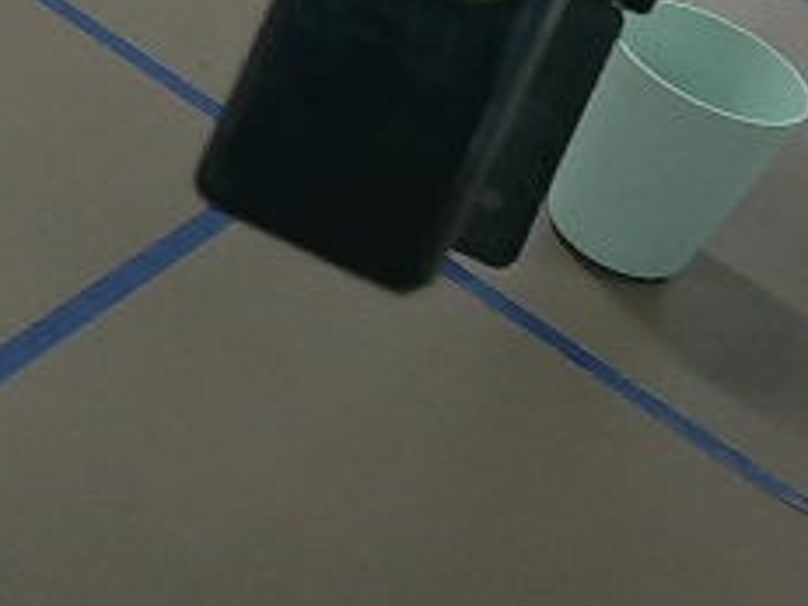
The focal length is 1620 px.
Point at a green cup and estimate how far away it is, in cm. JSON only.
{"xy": [666, 197], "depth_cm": 57.3}
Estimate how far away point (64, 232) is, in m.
0.520
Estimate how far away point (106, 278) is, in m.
0.507
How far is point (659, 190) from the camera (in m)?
0.571
